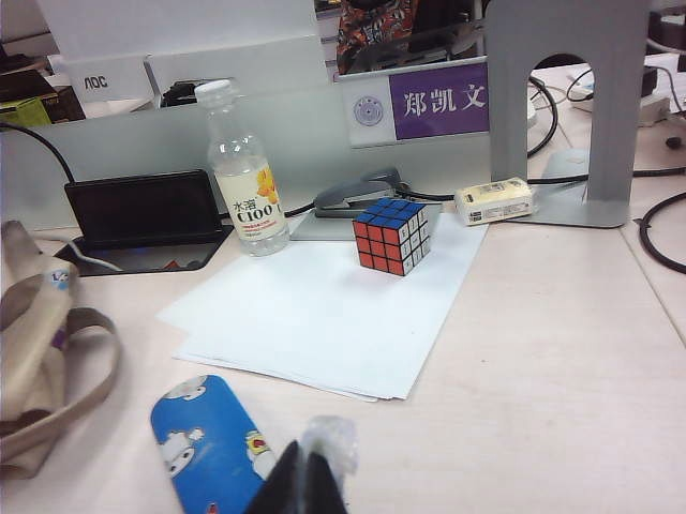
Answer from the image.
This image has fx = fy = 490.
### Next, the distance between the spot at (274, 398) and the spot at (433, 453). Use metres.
0.134 metres.

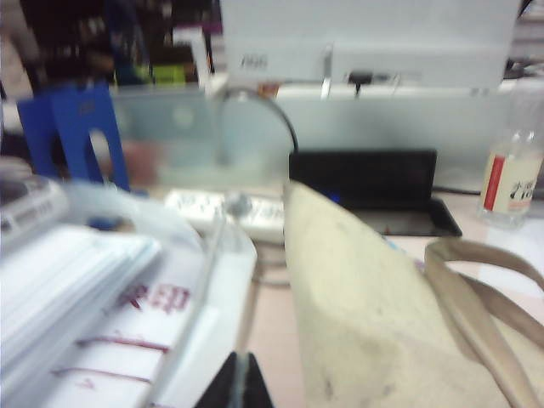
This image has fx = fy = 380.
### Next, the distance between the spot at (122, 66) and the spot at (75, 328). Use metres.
0.624 metres.

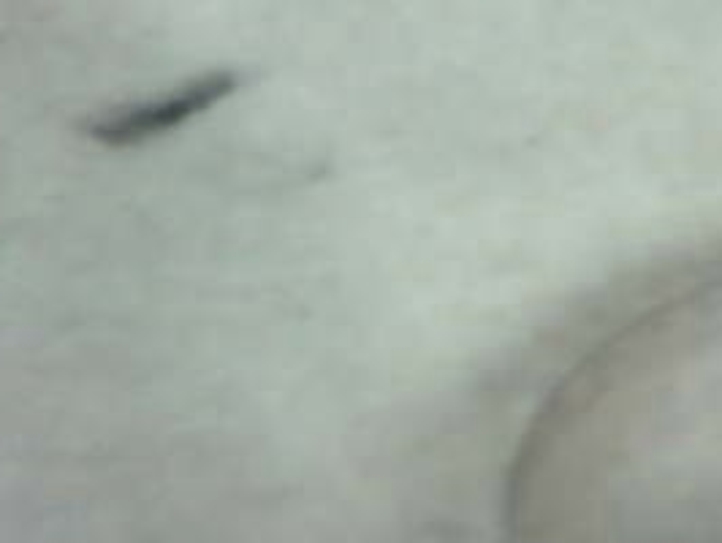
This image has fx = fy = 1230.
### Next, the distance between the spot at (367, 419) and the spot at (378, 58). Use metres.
0.033 metres.

